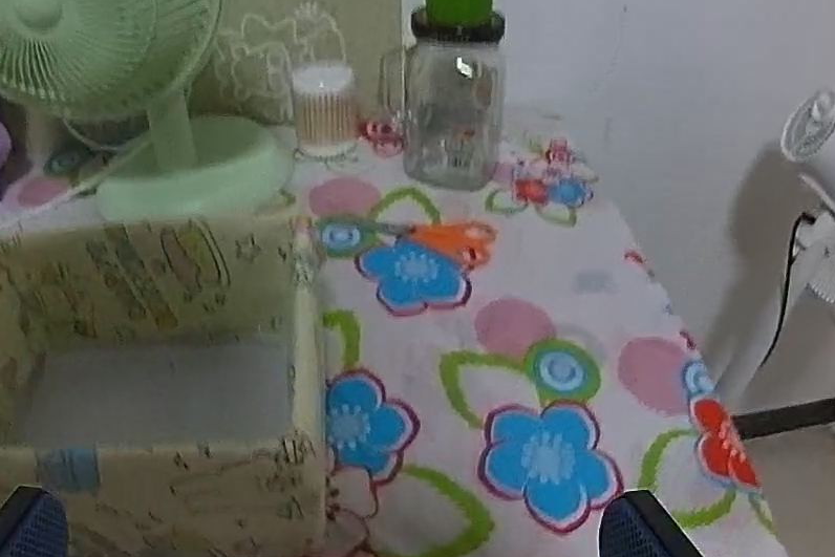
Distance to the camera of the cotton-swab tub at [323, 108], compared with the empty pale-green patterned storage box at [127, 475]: farther.
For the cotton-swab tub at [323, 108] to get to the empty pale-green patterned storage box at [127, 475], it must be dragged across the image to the left.
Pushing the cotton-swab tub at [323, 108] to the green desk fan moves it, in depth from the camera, closer
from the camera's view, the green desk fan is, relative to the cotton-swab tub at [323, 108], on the left.
